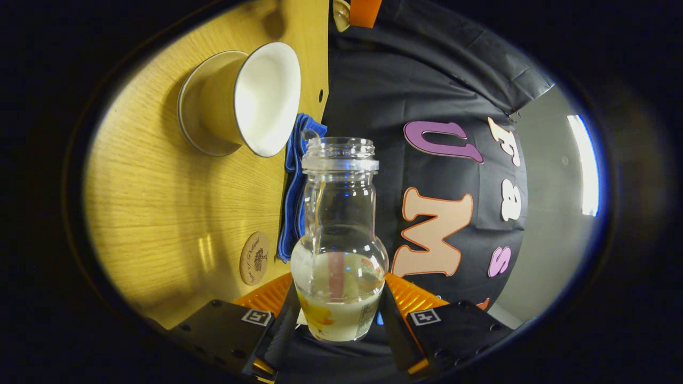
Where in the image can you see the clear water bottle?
[339, 235]

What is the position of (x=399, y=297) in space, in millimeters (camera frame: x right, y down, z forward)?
(38, 75, 91)

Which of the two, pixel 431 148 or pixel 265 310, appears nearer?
pixel 265 310

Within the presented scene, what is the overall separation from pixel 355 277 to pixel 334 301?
22 mm

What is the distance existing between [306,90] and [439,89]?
2.328ft

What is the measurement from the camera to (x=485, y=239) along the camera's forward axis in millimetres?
541

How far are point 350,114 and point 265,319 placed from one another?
0.705 meters

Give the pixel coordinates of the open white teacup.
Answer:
(251,98)

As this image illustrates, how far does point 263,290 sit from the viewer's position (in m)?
0.095

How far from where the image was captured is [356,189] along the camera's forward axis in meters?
0.087

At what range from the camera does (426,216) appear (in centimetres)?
53.4

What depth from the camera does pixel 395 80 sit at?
61.7 centimetres

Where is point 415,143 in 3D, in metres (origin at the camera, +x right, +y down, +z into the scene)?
(0.275, -0.225, 0.572)

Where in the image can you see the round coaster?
(254, 257)

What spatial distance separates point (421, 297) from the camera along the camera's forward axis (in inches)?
3.38

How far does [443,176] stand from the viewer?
22.11 inches

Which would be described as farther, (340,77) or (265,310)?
(340,77)

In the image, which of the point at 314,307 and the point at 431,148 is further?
the point at 431,148

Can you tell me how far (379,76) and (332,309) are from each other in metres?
0.934

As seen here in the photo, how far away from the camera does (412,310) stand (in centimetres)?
7.4

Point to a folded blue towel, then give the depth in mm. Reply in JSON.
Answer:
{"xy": [292, 202], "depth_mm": 333}
